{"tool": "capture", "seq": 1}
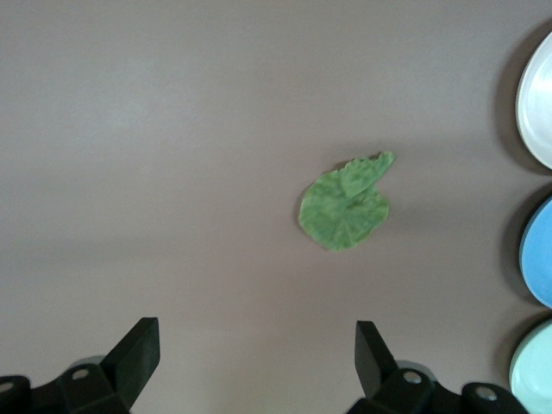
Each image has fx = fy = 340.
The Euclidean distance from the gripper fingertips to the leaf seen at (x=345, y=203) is 29.1 cm.
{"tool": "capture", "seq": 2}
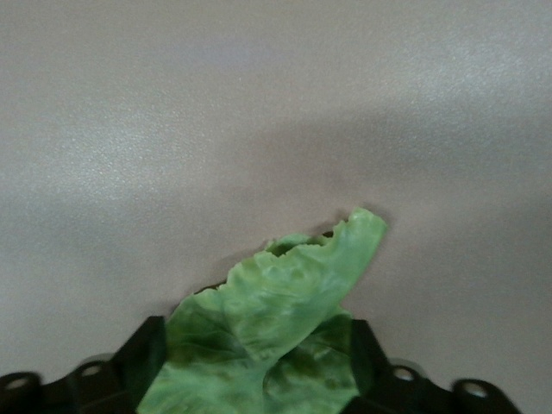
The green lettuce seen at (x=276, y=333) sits 13.2 cm from the camera.
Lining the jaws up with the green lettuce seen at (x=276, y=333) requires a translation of 0.9 cm right and 1.6 cm up.
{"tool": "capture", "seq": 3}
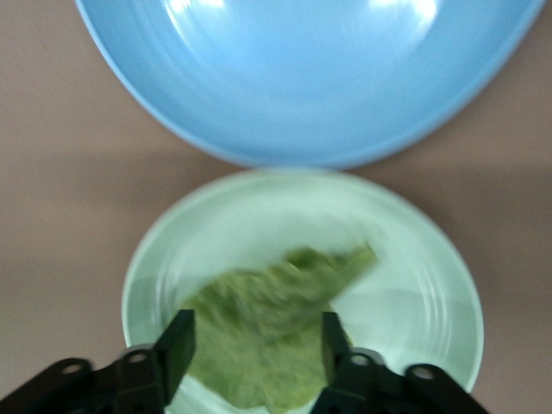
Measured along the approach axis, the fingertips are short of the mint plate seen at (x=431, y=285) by 2.0 cm.
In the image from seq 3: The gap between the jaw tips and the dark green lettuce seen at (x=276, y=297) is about 2.8 cm.
